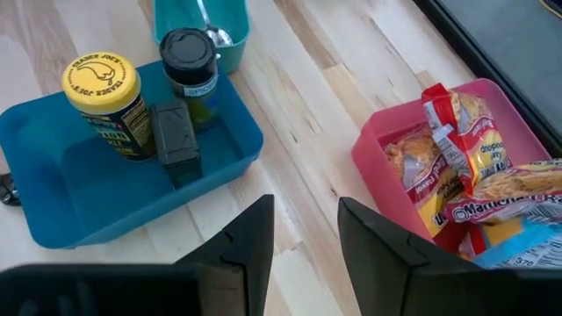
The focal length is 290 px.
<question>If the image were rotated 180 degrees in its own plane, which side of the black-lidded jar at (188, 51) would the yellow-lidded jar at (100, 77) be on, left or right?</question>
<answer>right</answer>
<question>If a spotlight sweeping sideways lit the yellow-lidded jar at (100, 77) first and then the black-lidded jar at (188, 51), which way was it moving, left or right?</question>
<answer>right</answer>
